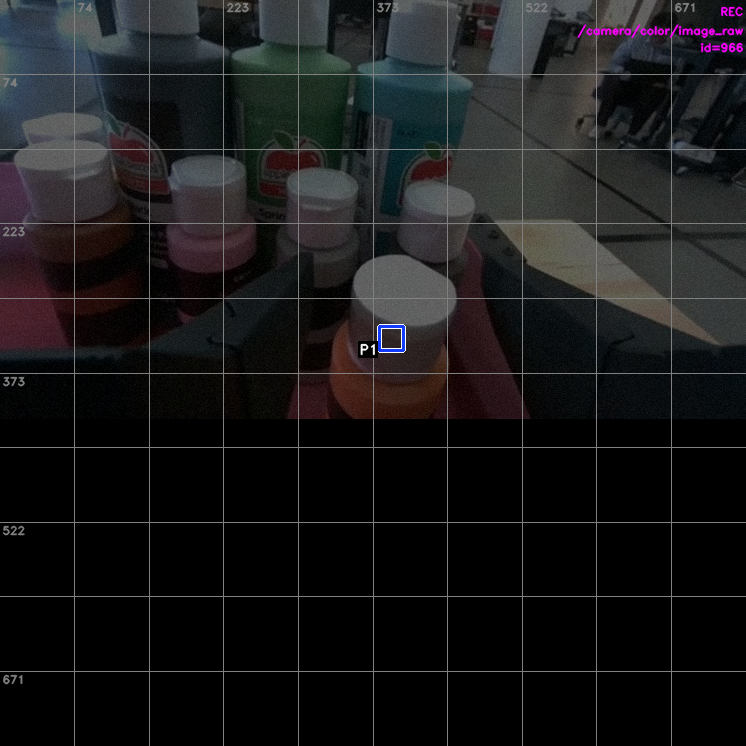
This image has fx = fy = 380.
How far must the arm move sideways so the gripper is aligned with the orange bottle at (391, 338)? Looks like 0.6 cm left.
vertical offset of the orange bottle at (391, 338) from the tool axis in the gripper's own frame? About 0.3 cm down.
